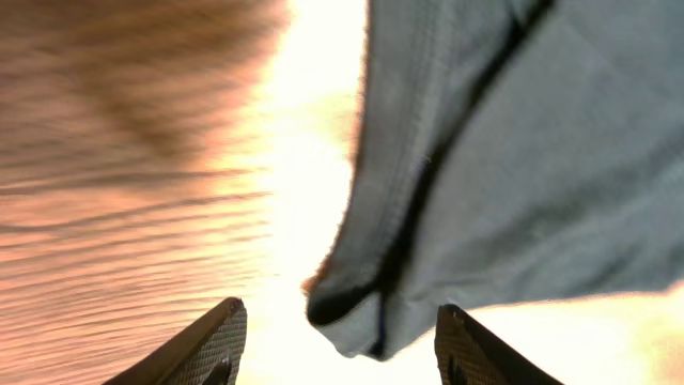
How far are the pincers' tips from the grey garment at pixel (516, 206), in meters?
About 0.100 meters
